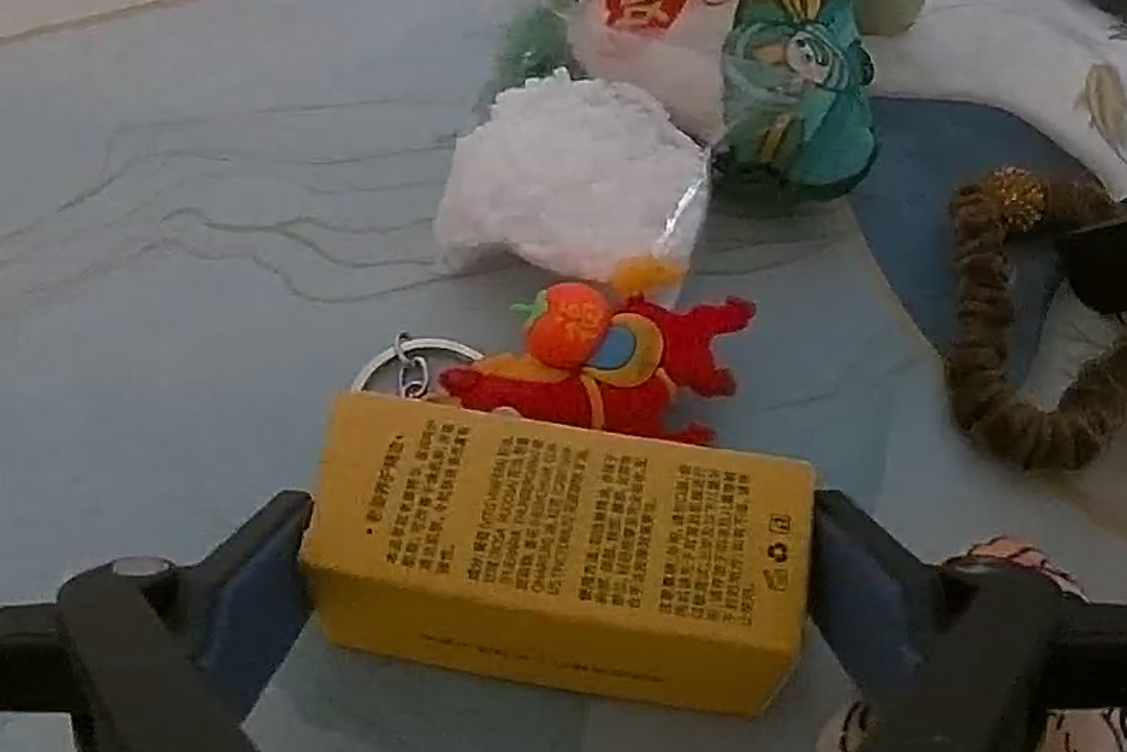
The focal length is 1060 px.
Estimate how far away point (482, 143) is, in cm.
20.3
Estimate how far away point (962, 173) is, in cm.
23.8
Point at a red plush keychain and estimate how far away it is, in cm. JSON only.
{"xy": [612, 363], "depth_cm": 17.8}
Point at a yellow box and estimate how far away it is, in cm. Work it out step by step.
Position in the image: (555, 547)
Opposite edges: (314, 508), (809, 600)
Apparent span = sqrt((809 - 314)**2 + (600 - 508)**2) = 503 px
True span ~ 6.6 cm
Depth = focal length * true span / apparent span = 1060 * 6.6 / 503 = 13.9 cm
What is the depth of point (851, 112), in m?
0.206
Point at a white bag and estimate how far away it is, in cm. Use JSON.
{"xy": [555, 179], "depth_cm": 19.8}
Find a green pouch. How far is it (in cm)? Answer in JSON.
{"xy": [796, 80], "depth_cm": 20.3}
